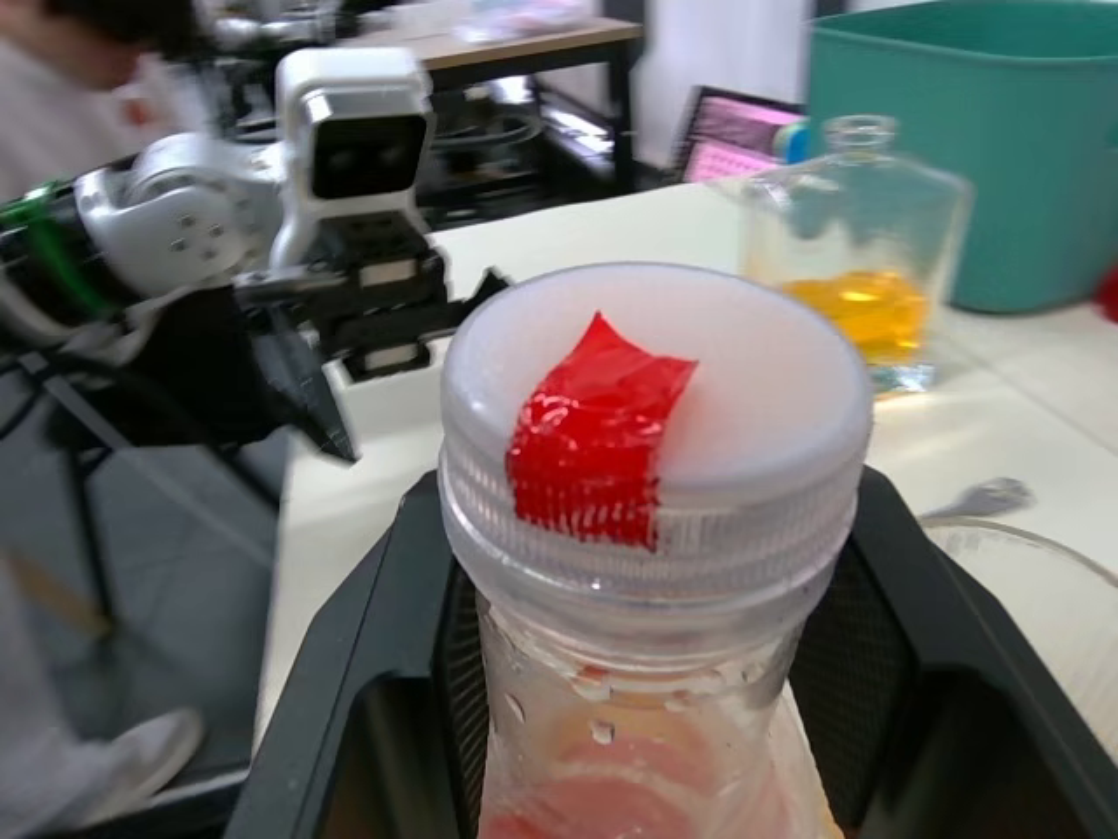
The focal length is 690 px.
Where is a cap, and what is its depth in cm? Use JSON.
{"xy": [655, 420], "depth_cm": 5.6}
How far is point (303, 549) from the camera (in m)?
0.315
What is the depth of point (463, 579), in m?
0.066
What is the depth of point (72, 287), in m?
0.300
